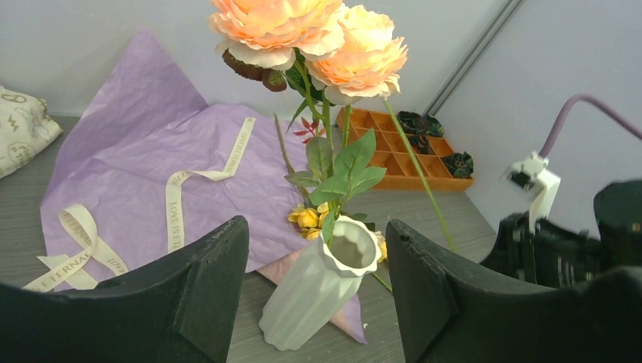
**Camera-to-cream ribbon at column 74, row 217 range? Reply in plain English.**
About 461 mm from the camera.

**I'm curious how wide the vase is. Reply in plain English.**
I'd say 72 mm.

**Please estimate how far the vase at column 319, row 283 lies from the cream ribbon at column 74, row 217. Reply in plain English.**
It comes to 372 mm.

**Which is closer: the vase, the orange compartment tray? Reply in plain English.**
The vase is in front.

